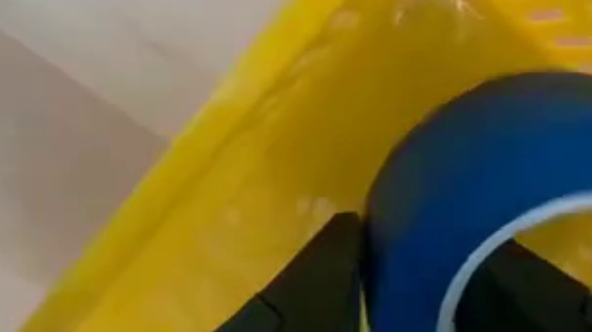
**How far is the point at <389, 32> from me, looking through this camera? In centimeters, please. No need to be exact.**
The z-distance from the camera to the point at <389, 32> is 12 cm.

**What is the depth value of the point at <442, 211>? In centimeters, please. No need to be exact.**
The camera sees the point at <442, 211> at a depth of 9 cm.

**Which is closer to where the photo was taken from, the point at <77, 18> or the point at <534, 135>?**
Of the point at <77, 18> and the point at <534, 135>, the lower depth value goes to the point at <534, 135>.

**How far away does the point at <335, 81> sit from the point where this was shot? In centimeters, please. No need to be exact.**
Relative to the camera, the point at <335, 81> sits at a depth of 13 cm.

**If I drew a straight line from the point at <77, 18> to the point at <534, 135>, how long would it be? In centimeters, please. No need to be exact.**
The direct distance between the point at <77, 18> and the point at <534, 135> works out to 9 cm.

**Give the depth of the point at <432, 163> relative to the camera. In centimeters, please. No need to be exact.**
The distance from the camera to the point at <432, 163> is 9 cm.

